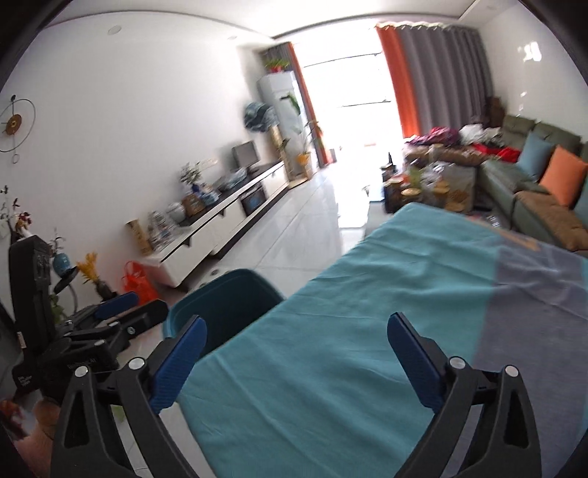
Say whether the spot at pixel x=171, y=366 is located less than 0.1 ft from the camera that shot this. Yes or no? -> no
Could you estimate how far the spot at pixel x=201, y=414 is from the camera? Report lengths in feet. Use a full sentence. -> The distance between the lens and the spot at pixel x=201, y=414 is 0.5 ft.
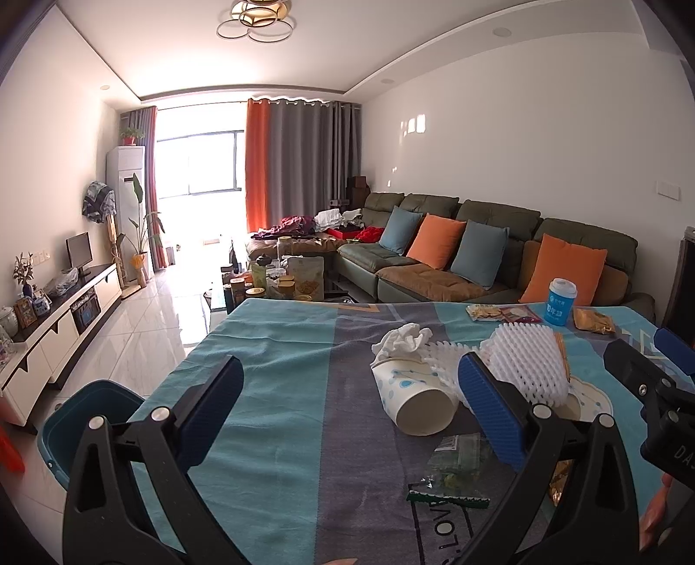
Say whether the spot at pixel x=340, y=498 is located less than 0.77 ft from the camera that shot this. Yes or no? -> yes
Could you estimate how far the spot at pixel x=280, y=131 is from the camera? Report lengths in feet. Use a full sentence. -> The distance between the lens and the spot at pixel x=280, y=131 is 10.9 ft.
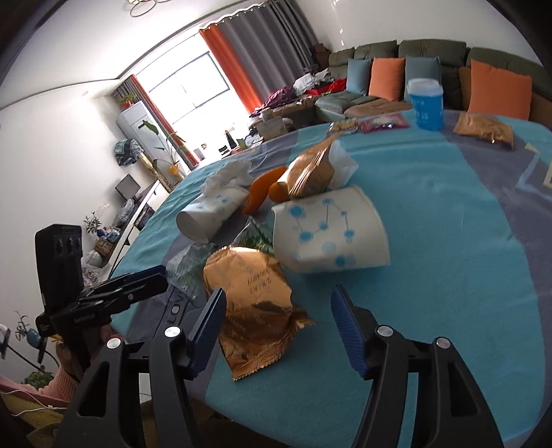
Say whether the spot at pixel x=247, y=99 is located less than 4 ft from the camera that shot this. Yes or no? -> no
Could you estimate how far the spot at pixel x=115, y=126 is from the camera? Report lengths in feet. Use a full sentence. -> The distance between the lens and the spot at pixel x=115, y=126 is 7.9 ft.
